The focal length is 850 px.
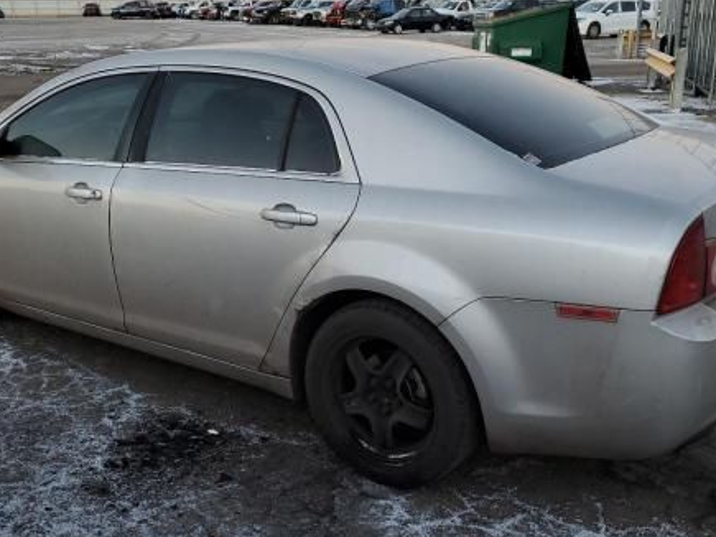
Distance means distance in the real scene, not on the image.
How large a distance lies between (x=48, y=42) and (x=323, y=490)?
38145 millimetres

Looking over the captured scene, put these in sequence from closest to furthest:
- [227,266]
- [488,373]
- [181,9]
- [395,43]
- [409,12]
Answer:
[488,373] → [227,266] → [395,43] → [409,12] → [181,9]

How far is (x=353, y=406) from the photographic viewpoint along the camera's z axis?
122 inches

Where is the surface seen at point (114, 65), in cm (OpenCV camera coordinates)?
(-111, -93, 390)

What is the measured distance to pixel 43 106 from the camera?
4.11 meters

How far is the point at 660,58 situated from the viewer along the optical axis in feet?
45.0

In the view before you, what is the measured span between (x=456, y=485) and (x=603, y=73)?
18.7m

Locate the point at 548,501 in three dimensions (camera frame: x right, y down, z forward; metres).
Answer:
(0.68, 0.83, 3.02)

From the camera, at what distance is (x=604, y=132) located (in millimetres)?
3382

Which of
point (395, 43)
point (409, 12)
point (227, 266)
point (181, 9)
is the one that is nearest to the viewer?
point (227, 266)

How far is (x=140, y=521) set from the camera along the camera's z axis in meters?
2.93

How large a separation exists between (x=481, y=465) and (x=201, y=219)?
4.75 feet

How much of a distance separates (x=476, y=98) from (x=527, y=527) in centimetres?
157

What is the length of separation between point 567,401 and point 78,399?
2291 millimetres

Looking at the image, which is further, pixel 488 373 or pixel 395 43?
pixel 395 43

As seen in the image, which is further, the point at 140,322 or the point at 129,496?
the point at 140,322

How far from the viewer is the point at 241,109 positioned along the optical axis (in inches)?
134

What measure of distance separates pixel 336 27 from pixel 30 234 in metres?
45.3

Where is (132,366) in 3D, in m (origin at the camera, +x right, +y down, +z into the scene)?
(-1.12, 0.49, 4.23)

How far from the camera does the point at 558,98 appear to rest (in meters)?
3.59

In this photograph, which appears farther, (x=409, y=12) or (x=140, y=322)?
(x=409, y=12)

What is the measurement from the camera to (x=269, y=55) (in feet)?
11.3

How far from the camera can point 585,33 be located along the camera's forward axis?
33.6m
